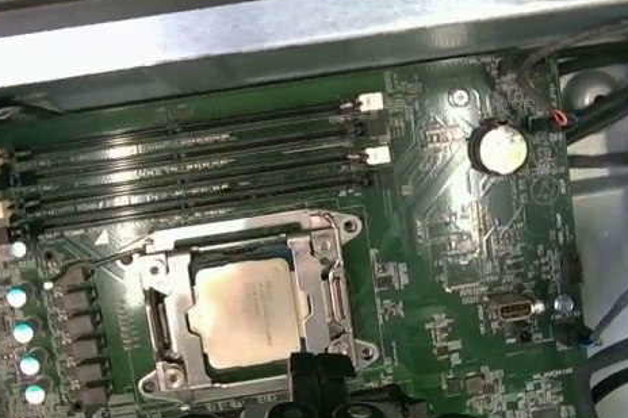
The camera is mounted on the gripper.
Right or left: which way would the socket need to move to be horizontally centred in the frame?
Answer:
right
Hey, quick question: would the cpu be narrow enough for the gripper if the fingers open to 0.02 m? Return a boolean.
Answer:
False
